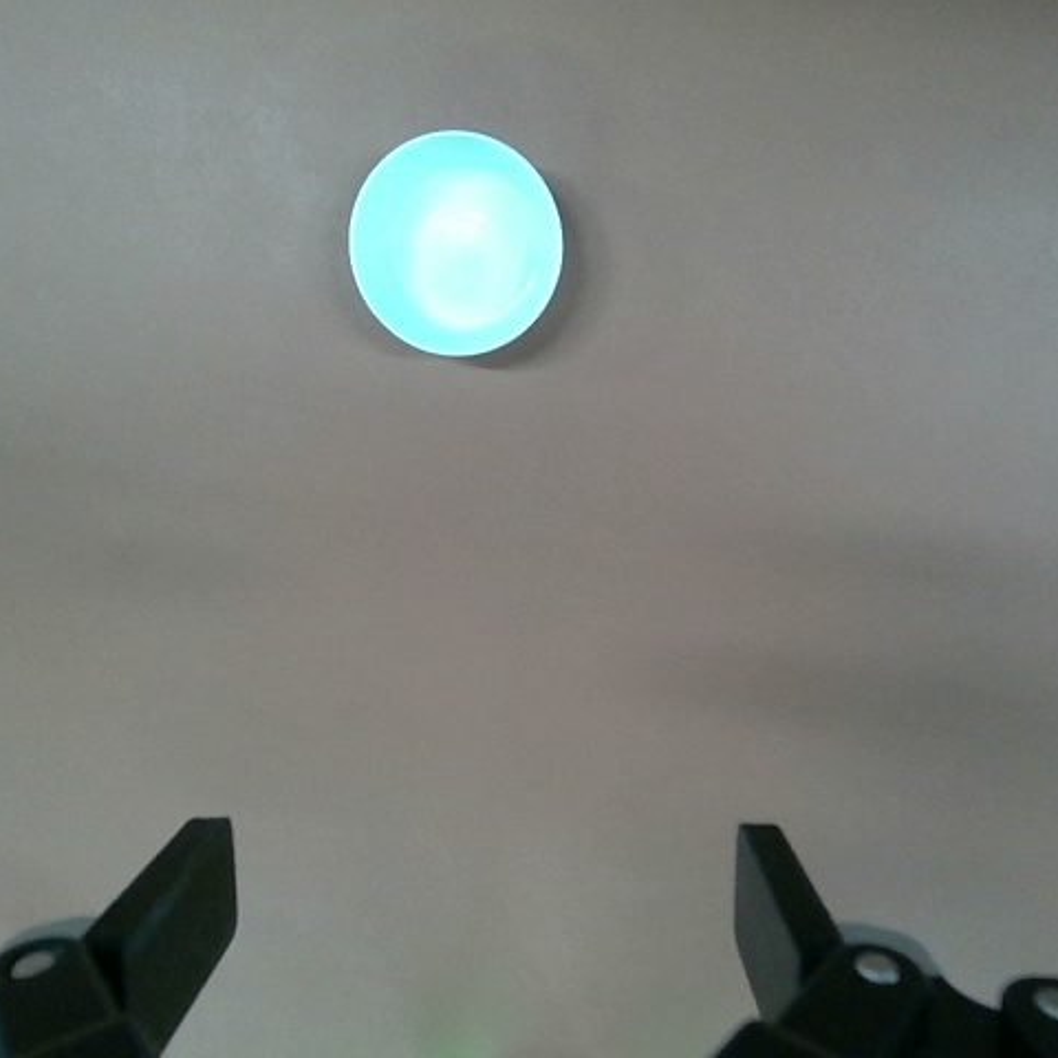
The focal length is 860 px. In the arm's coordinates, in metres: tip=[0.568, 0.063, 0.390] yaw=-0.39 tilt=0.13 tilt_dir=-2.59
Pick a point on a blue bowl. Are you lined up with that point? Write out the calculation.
Blue bowl: pixel (452, 225)
Going straight down, the gripper lands at: (574, 491)
Error right in the image ≈ -0.072 m
Error up in the image ≈ 0.162 m
Image right, in the arm's axes = (cos(yaw), sin(yaw)) = (cos(-0.39), sin(-0.39)) = (0.925, -0.380)
Image up, in the arm's axes = (-sin(yaw), cos(yaw)) = (0.380, 0.925)
Move = error right × image right + error up × image up = -0.072 × (0.925, -0.380) + 0.162 × (0.380, 0.925) = (-0.005, 0.177) m
Goal = tip + move = (0.568, 0.063) + (-0.005, 0.177) = (0.563, 0.240) m
Length of the move = √((-0.005)² + 0.177²) = 0.177 m
Lined up (within 0.02 m)? 0.177 ≥ 0.02, so no
